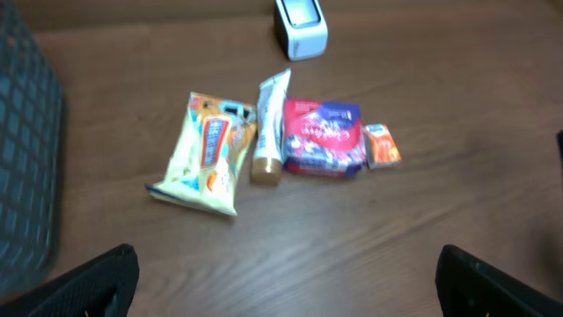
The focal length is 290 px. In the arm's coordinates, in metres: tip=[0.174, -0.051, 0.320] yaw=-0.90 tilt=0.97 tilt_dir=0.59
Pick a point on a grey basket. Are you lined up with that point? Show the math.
Grey basket: at (32, 113)
Where the gripper would land if lowered vertically: (251, 304)
Error right in the picture ≈ -0.294 m
Error up in the picture ≈ 0.207 m
Picture right, in the arm's axes = (cos(yaw), sin(yaw)) = (cos(-0.90), sin(-0.90)) = (0.622, -0.783)
Picture up, in the arm's axes = (-sin(yaw), cos(yaw)) = (0.783, 0.622)
Move = error right × picture right + error up × picture up = -0.294 × (0.622, -0.783) + 0.207 × (0.783, 0.622) = (-0.021, 0.359) m
Target = tip + move = (0.174, -0.051) + (-0.021, 0.359) = (0.153, 0.308) m
Length of the move = √((-0.021)² + 0.359²) = 0.360 m
Lined up (within 0.02 m)? 0.360 ≥ 0.02, so no
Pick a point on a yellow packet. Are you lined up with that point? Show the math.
Yellow packet: at (198, 185)
Where the gripper would land if lowered vertically: (251, 304)
Error right in the picture ≈ -0.088 m
Error up in the picture ≈ 0.153 m
Picture right, in the arm's axes = (cos(yaw), sin(yaw)) = (cos(-0.90), sin(-0.90)) = (0.622, -0.783)
Picture up, in the arm's axes = (-sin(yaw), cos(yaw)) = (0.783, 0.622)
Move = error right × picture right + error up × picture up = -0.088 × (0.622, -0.783) + 0.153 × (0.783, 0.622) = (0.065, 0.164) m
Target = tip + move = (0.174, -0.051) + (0.065, 0.164) = (0.239, 0.113) m
Length of the move = √(0.065² + 0.164²) = 0.176 m
Lined up (within 0.02 m)? 0.176 ≥ 0.02, so no
